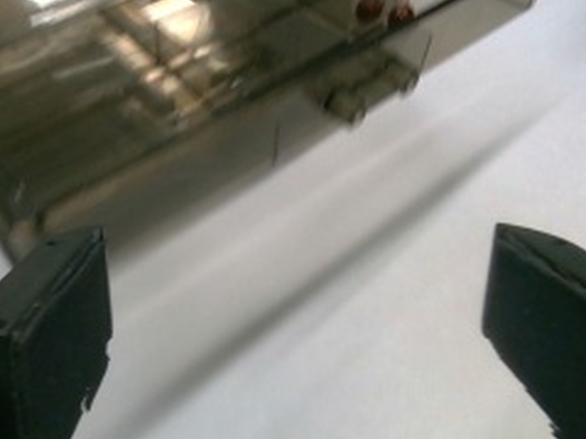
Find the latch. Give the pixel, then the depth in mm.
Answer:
[356, 89], 169 mm

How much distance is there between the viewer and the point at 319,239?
23.8 cm

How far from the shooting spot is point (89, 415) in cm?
17.9

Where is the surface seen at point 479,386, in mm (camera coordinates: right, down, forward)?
(67, 61, 200)

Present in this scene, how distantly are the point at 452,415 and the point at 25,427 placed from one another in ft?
0.53

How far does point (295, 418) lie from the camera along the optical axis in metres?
0.19

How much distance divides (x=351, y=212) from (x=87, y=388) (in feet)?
0.59

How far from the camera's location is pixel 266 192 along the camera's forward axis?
0.25 metres

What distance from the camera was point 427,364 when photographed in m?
0.20

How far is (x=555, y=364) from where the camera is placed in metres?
0.08

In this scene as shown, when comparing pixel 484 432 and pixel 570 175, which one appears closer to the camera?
pixel 484 432

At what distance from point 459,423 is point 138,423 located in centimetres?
11.2

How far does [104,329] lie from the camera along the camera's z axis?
89mm

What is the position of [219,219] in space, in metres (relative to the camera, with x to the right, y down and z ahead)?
(-0.034, 0.000, 0.241)

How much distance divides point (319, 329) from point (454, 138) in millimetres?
138

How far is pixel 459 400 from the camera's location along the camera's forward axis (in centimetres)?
19.6

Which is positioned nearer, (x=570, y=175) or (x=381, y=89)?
(x=381, y=89)

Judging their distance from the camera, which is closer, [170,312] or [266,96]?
[266,96]
